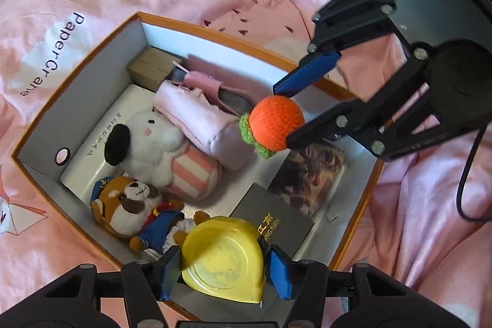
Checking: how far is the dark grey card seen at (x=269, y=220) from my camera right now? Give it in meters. Estimated at 0.245 m.
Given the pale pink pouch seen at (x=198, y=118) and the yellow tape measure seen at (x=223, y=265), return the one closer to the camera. The yellow tape measure, it seems.
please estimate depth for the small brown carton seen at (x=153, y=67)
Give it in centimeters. Around 27.1 cm.
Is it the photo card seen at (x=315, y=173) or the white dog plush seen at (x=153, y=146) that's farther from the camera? The more distant is the photo card.
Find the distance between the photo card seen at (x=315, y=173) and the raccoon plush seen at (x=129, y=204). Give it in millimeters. That's roughly 193 mm.
